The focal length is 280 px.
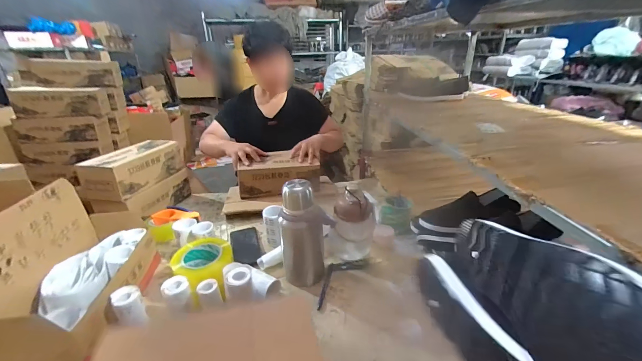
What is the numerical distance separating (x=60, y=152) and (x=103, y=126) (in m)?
0.206

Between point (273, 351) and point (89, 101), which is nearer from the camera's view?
point (273, 351)

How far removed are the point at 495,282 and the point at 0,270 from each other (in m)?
0.746

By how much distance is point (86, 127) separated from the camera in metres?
1.280

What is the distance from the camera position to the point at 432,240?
659mm

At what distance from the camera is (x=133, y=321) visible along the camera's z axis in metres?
0.529

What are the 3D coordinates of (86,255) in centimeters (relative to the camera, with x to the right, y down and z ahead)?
(-50.3, 16.0, 60.9)

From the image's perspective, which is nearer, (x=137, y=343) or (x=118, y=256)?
(x=137, y=343)

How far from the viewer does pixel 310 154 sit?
1.108m

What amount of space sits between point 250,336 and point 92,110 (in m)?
1.421

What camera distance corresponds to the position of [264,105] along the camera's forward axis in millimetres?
1316

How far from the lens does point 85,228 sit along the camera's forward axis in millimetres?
671

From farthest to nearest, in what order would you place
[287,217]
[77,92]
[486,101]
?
[77,92] → [486,101] → [287,217]

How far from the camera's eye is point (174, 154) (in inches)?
42.55

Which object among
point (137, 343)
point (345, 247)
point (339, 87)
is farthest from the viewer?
point (339, 87)

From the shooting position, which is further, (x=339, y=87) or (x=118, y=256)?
(x=339, y=87)

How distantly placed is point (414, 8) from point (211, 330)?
3.165 ft

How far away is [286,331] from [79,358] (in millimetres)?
348

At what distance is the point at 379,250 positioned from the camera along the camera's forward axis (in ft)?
2.505

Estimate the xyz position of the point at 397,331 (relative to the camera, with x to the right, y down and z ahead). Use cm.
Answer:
(14.8, 29.3, 55.2)

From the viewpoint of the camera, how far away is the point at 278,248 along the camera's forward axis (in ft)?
2.392

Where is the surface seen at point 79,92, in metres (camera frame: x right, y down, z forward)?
(-1.094, -0.396, 1.287)

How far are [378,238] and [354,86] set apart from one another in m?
1.729
